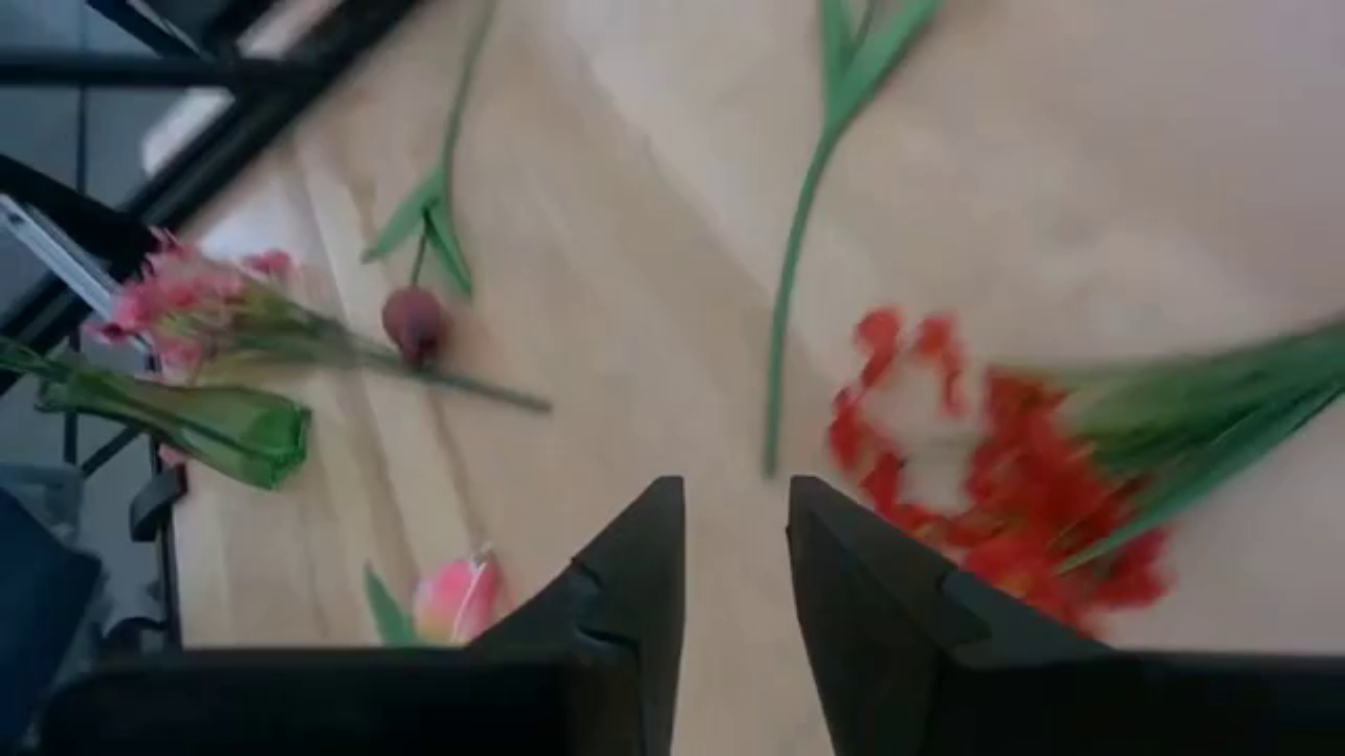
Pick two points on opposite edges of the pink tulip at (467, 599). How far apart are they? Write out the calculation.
Physical span ≈ 4.2 cm
Endpoints: (412, 618), (499, 589)
Apparent span = √((499 - 412)² + (618 - 589)²) = 92 px
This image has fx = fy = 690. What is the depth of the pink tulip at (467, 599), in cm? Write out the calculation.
Distance from the camera = focal length · physical span / apparent span = 690 · 4.2 / 92 = 31.5 cm
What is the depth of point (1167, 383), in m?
0.247
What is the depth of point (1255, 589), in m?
0.225
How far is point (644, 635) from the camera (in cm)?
6.1
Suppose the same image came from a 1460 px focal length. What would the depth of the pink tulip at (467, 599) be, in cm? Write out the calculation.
Distance from the camera = focal length · physical span / apparent span = 1460 · 4.2 / 92 = 66.7 cm
